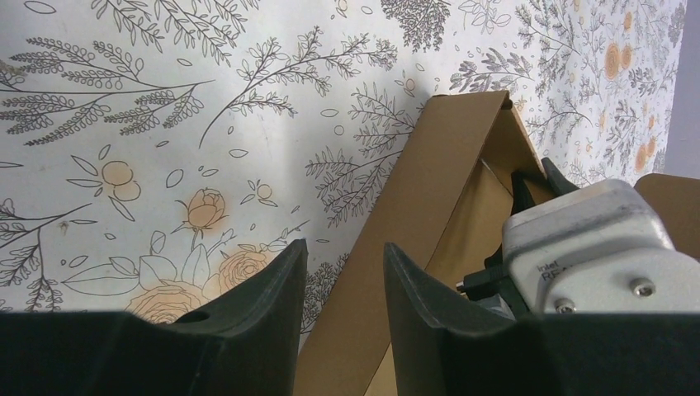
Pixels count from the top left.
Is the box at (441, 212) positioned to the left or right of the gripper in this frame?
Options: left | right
right
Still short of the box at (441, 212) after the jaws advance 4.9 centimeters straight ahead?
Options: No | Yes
No
